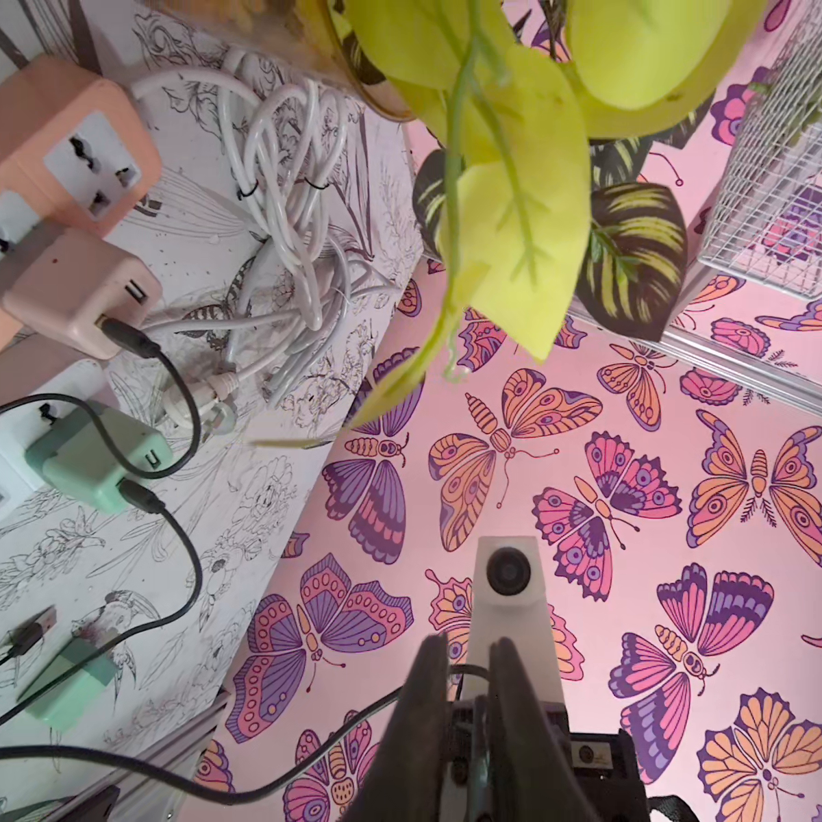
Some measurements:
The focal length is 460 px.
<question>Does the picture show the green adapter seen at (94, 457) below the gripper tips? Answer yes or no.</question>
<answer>No.</answer>
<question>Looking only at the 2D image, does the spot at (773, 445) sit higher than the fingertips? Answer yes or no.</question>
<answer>Yes.</answer>
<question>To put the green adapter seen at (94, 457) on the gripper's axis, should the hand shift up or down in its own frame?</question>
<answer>Down.</answer>
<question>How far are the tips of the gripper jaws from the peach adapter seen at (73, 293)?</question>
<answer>~204 millimetres.</answer>
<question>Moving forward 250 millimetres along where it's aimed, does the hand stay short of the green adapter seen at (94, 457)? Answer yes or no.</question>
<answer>No.</answer>
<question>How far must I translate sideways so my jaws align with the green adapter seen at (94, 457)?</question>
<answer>Left: 188 millimetres.</answer>
